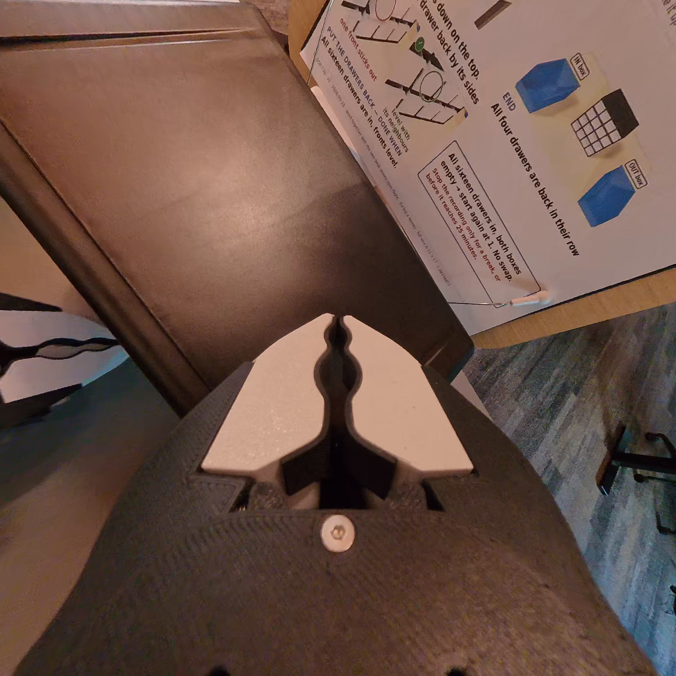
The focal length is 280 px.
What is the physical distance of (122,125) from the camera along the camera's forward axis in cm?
12.2

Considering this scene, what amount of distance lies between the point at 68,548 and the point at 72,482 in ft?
0.17

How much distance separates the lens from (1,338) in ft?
0.62

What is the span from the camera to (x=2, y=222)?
26.2cm

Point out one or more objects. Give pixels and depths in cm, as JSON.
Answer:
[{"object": "grey floor", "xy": [585, 402], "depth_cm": 189.2}, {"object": "printed instruction sheet", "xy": [512, 128], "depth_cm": 18.2}]

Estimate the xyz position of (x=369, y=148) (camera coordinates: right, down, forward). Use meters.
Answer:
(0.027, -0.160, 0.240)

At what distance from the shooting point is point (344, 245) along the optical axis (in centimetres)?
16.4

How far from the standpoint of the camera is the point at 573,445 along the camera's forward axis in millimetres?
1742

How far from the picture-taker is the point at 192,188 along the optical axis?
0.13 meters

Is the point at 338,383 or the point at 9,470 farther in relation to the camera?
the point at 9,470

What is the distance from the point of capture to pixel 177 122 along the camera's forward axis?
0.438 feet

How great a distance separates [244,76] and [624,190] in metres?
0.23

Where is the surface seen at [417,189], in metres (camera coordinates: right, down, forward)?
(0.065, -0.121, 0.231)

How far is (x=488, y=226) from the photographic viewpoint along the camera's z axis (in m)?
0.21

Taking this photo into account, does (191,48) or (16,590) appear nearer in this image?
(191,48)

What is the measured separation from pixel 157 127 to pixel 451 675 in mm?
194

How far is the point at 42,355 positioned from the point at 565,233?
0.40 meters

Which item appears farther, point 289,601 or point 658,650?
point 658,650
